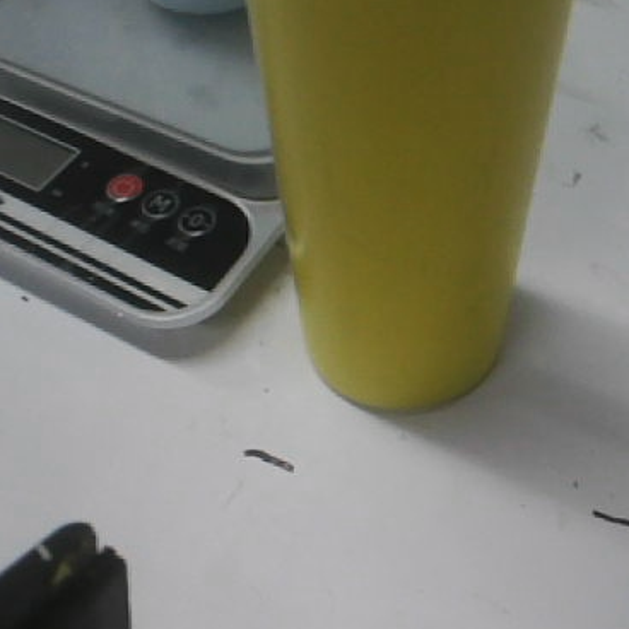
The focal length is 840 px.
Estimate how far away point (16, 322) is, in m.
0.272
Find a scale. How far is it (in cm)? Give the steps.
Pixel: (89, 158)
Edges: (25, 285), (160, 9)
Apparent size = √((160 − 25)² + (285 − 9)²) = 307 px
Actual size ≈ 10.8 cm
Distance from the camera = focal length × actual size / apparent size = 840 × 10.8 / 307 = 29.6 cm
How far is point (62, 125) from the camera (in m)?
0.290
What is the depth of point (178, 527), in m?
0.233
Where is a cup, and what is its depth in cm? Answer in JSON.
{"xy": [409, 67], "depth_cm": 14.6}
